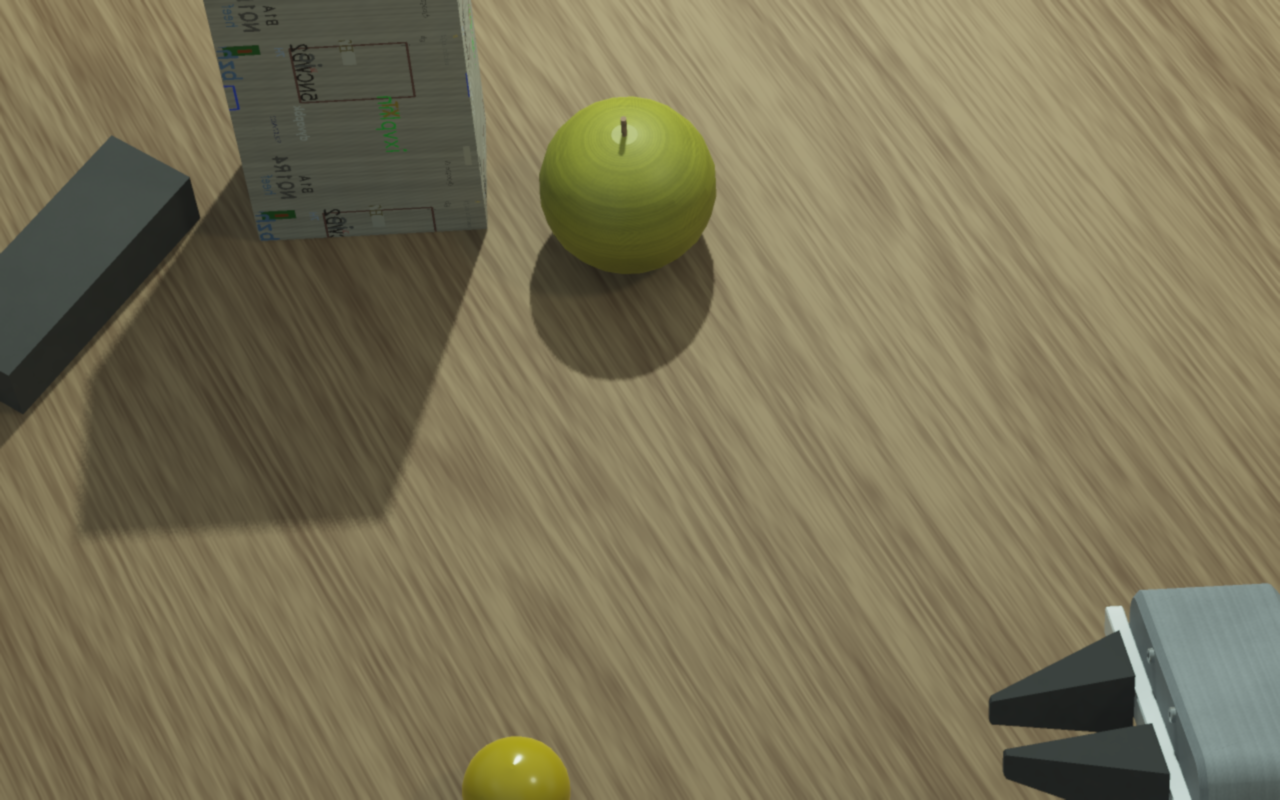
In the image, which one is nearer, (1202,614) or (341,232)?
(1202,614)

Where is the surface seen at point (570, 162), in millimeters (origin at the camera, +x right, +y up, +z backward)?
(-28, 96, -1224)

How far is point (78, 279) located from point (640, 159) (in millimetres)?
235

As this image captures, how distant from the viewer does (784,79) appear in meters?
1.321

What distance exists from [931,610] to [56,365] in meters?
0.370

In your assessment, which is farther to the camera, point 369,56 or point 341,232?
point 341,232

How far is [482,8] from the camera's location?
1.350 meters

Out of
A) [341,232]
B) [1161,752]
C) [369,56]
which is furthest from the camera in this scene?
[341,232]

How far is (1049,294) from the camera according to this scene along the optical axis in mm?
1254

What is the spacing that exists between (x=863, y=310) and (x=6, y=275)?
0.351 metres

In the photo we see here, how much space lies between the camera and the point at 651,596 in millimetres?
1182

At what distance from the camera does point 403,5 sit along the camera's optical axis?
1.161 metres

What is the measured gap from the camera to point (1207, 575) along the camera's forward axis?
1.178 meters

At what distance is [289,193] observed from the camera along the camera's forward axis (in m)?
1.256

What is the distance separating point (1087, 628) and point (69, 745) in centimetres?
39.1

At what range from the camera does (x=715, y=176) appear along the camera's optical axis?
1.245 metres

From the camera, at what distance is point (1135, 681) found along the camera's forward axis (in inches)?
38.11

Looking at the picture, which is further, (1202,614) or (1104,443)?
(1104,443)

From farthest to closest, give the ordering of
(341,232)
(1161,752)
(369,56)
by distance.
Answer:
1. (341,232)
2. (369,56)
3. (1161,752)

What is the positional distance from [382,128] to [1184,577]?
0.364 meters

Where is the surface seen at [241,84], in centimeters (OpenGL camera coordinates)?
(-15.7, 12.4, -119.6)

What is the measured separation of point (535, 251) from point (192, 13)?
206 millimetres

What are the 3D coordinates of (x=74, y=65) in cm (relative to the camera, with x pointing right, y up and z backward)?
(-24.9, 14.7, -134.0)
